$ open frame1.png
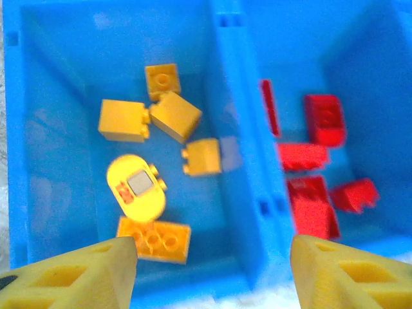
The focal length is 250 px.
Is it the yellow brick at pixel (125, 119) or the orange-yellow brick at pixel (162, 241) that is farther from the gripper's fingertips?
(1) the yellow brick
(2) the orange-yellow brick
(1) the yellow brick
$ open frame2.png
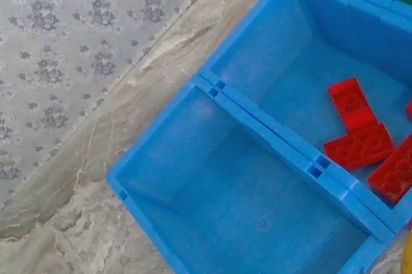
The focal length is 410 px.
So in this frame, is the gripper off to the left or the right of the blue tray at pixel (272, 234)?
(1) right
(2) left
(2) left
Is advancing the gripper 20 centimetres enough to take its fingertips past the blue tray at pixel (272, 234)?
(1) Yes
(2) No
(2) No
